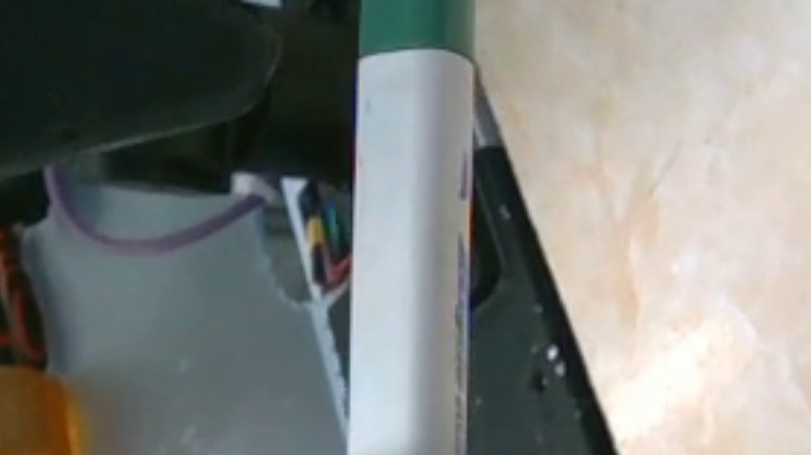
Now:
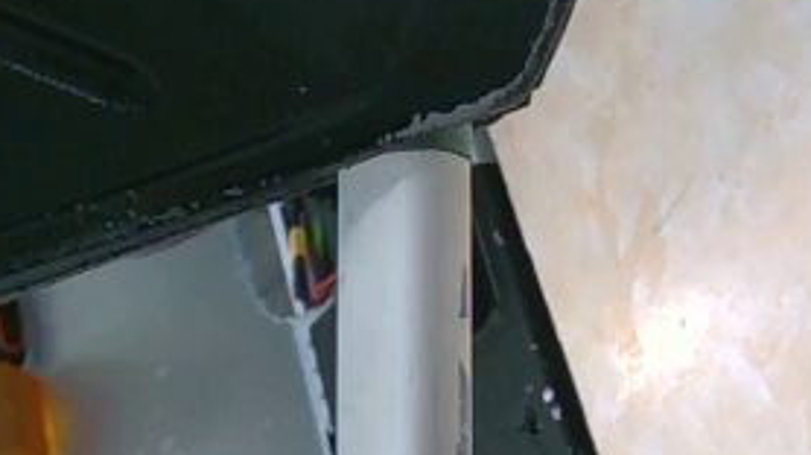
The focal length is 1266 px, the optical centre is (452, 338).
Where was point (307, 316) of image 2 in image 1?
[324, 299]
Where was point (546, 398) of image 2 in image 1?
[551, 355]
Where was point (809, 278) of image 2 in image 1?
[787, 225]
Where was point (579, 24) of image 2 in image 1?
[576, 13]
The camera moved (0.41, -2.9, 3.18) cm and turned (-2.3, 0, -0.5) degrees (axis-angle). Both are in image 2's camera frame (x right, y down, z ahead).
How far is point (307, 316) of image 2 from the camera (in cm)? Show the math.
In image 1: (324, 299)
Lens distortion: small
Corrected for the turn = (324, 299) rotated by (2.3, 0, 0.5) degrees = (324, 247)
Parallax in y = 247 − 316 = -69 px
Pixels from centre = 247 − 338 = -91 px
Depth = (focal length × move down − pixels from centre × move ahead) ÷ parallax = (1266 × (-2.9) − (-91) × 3.18) ÷ (-69) = (-3671.4 − (-289.38)) ÷ (-69) = -3382.02 ÷ (-69) = 49.0 cm
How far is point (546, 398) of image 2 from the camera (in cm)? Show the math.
In image 1: (551, 355)
Lens distortion: small
Corrected for the turn = (551, 355) rotated by (2.3, 0, 0.5) degrees = (551, 305)
Parallax in y = 305 − 398 = -93 px
Pixels from centre = 305 − 338 = -33 px
Depth = (focal length × move down − pixels from centre × move ahead) ÷ parallax = (1266 × (-2.9) − (-33) × 3.18) ÷ (-93) = (-3671.4 − (-104.94)) ÷ (-93) = -3566.46 ÷ (-93) = 38.3 cm
